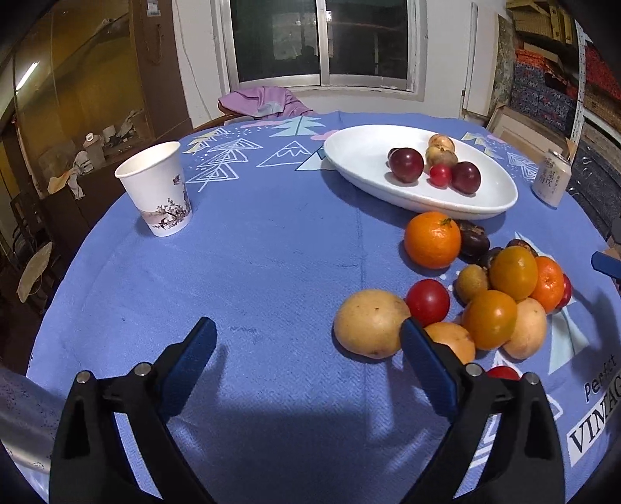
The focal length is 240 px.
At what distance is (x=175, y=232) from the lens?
8.80 inches

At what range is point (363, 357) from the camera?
130 mm

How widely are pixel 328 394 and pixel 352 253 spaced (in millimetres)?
109

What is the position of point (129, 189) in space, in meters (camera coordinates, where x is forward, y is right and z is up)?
(0.172, -0.166, 0.062)

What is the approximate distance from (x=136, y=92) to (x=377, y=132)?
1.034m

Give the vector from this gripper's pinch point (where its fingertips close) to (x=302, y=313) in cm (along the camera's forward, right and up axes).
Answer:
(2.3, -0.3, -0.3)

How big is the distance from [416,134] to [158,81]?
1.148 meters

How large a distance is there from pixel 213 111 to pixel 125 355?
4.631ft

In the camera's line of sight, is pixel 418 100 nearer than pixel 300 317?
No

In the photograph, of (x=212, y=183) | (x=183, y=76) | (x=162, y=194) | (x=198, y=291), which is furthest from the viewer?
(x=183, y=76)

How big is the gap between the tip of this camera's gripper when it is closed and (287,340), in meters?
0.024

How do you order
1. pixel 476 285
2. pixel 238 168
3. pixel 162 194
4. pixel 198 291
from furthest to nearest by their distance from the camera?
1. pixel 238 168
2. pixel 162 194
3. pixel 198 291
4. pixel 476 285

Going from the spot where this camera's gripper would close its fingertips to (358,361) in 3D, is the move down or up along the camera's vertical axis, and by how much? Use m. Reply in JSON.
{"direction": "down", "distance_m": 0.027}

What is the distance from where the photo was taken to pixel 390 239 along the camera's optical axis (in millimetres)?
197

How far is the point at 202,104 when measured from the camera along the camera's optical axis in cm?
108.1

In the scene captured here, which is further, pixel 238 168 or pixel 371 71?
pixel 371 71

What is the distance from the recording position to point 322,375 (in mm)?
124

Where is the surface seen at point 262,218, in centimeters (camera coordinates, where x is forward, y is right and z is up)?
(22.8, -4.3, 3.6)

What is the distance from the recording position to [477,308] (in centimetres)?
11.5

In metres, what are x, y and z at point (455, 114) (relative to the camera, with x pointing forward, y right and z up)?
(1.106, 0.949, 0.902)

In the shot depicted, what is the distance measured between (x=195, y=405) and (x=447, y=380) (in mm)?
131

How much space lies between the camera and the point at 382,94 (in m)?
1.095

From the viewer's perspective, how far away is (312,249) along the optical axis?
0.195m

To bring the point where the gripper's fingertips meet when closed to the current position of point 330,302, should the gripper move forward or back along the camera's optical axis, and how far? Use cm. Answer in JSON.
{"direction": "forward", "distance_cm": 2.7}

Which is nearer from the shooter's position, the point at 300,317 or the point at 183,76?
the point at 300,317

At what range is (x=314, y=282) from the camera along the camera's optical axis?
0.171 m

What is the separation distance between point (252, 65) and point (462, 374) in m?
1.591
